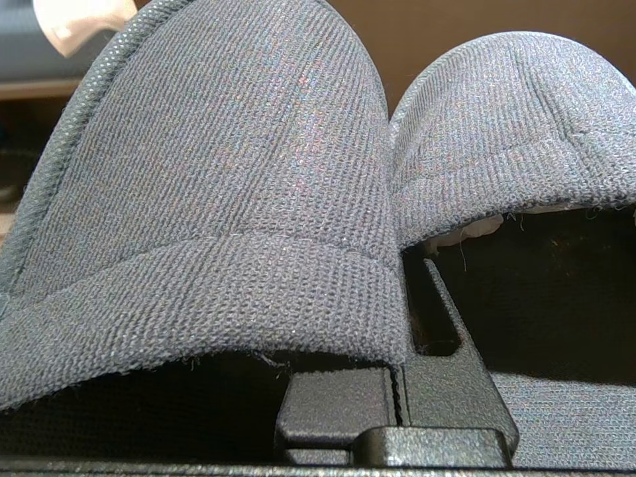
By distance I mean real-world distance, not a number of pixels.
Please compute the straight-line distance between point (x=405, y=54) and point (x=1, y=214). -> 1124 millimeters
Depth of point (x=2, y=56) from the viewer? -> 750 millimeters
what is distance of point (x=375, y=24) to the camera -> 1138 millimeters
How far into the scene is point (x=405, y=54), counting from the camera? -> 1185 millimeters
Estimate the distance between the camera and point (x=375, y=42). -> 1153 millimeters
